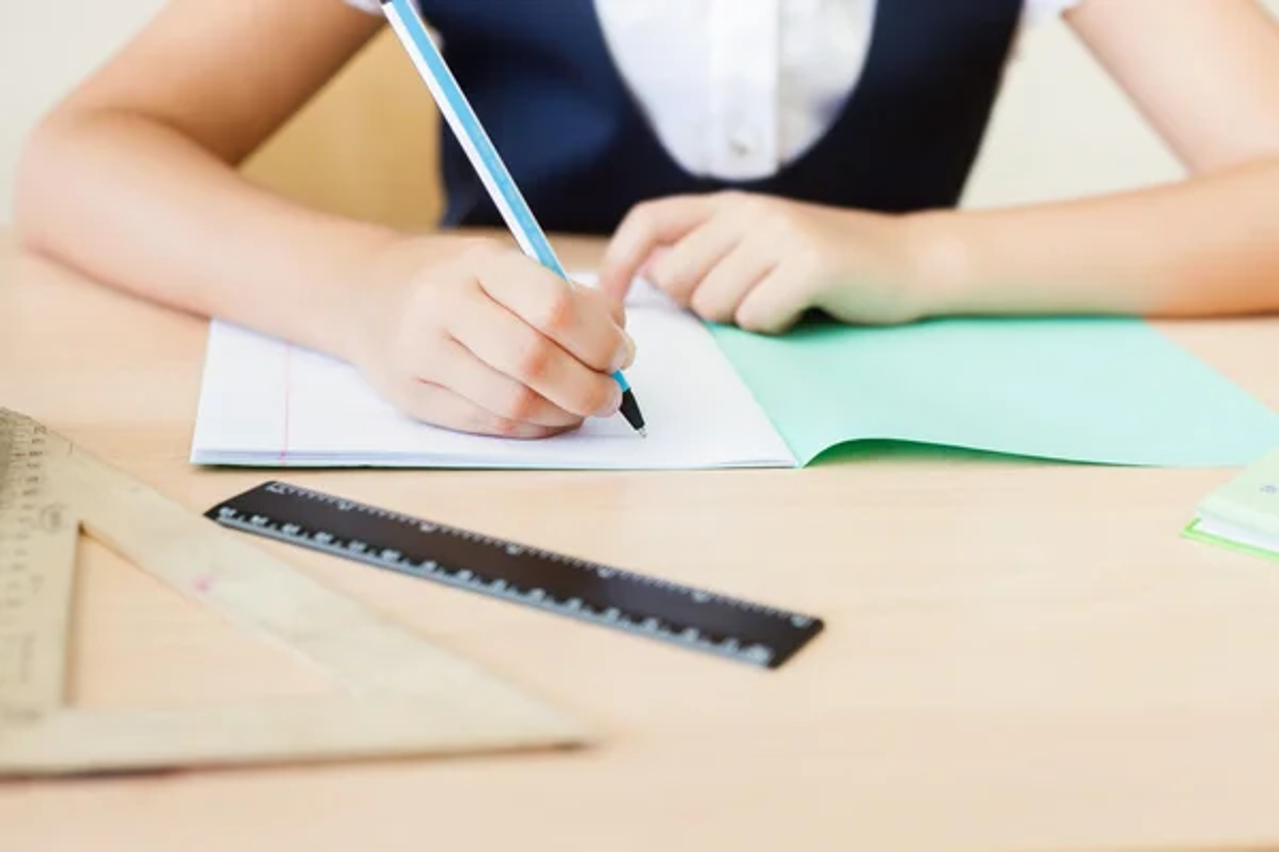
From where the picture was taken, the lined paper page is about 0.648 m away.
From where the picture was taken, the black ruler at x=521, y=571 is about 0.572 m away.
From where the picture was taken, the point at x=421, y=582 is about 0.565 m away.
From where the picture was taken, the point at x=704, y=691 is about 0.526 m away.
From where the picture was taken, the point at x=938, y=595 is about 0.571 m away.
From where the picture was taken, the point at x=65, y=659 is about 0.528 m away.
